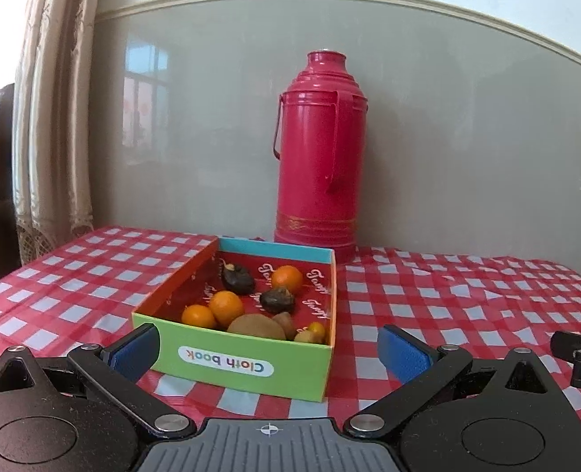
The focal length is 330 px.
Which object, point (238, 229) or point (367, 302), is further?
point (238, 229)

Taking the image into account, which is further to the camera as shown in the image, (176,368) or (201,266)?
(201,266)

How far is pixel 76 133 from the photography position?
1.974ft

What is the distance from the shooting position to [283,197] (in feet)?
1.796

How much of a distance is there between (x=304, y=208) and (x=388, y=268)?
6.55 inches

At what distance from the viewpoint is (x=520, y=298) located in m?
0.445

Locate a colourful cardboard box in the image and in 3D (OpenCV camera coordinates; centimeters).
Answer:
[241, 369], at (-3.7, 10.2, 24.0)

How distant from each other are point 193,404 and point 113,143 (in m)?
0.666

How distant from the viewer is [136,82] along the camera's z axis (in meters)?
0.641

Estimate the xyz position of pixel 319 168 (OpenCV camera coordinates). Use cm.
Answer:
(4.5, -10.1, 49.9)

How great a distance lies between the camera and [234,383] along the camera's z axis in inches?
9.69

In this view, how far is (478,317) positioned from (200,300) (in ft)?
1.200

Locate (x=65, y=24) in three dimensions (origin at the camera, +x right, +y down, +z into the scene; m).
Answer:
(-0.497, -0.490, 0.511)

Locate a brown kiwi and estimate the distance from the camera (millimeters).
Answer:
(257, 324), 278 millimeters

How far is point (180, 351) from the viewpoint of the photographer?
9.53 inches

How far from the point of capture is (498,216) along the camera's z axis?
25.00 inches

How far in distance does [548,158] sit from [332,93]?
1.820 ft

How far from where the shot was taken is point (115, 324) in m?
0.313

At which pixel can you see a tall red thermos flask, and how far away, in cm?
(319, 153), 49.3 cm

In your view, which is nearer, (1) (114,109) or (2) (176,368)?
(2) (176,368)
